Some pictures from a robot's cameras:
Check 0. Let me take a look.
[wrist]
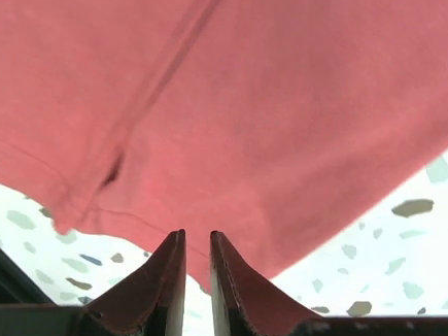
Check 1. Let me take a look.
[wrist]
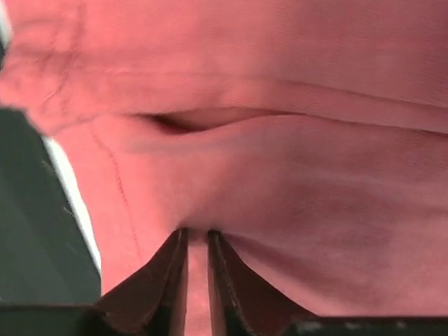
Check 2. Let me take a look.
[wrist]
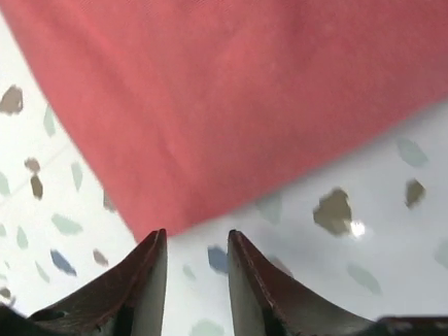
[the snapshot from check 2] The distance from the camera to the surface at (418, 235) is 149 mm.
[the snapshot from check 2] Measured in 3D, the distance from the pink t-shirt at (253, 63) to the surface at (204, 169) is 44 mm.
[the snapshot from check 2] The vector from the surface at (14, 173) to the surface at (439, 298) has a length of 210 mm.
